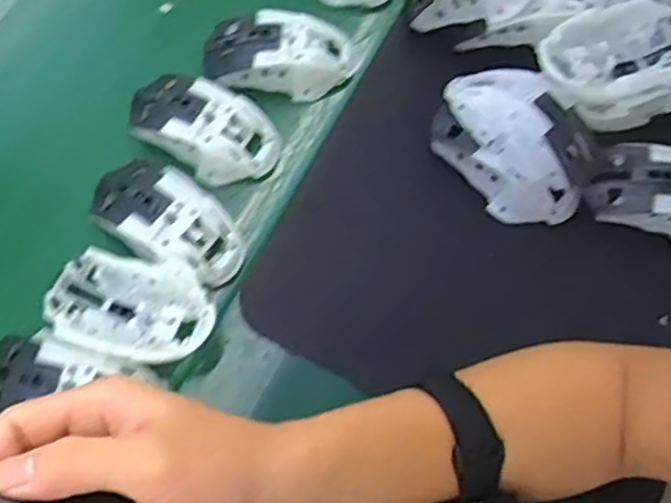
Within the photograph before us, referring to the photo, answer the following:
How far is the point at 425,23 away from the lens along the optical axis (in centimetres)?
55.6

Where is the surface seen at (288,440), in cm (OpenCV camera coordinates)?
(-2.1, 8.1, 31.0)

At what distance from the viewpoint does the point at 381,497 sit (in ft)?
1.124

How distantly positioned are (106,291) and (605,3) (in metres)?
0.407

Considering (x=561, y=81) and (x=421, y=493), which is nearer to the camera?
(x=421, y=493)

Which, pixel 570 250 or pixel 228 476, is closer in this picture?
pixel 228 476

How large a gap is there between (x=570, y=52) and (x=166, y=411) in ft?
1.277

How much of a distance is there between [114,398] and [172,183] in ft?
0.759

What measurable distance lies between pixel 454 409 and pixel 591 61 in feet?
0.961

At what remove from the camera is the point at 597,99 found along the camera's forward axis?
1.683 ft

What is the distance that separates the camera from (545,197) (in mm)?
508

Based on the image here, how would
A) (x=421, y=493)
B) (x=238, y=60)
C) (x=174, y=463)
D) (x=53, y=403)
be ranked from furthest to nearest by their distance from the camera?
(x=238, y=60)
(x=421, y=493)
(x=53, y=403)
(x=174, y=463)

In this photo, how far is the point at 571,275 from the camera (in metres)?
0.533

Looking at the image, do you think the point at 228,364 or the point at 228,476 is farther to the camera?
the point at 228,364

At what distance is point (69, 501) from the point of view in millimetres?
262

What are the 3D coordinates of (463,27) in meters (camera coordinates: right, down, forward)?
(0.095, -0.168, 0.550)

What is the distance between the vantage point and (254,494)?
0.935ft

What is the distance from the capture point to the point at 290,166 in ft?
1.827

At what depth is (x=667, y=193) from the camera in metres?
0.508

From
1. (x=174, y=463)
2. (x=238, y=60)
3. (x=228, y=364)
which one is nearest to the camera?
(x=174, y=463)

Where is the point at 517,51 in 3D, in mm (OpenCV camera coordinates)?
(136, -150, 551)

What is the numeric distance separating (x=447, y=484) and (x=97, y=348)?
0.770ft
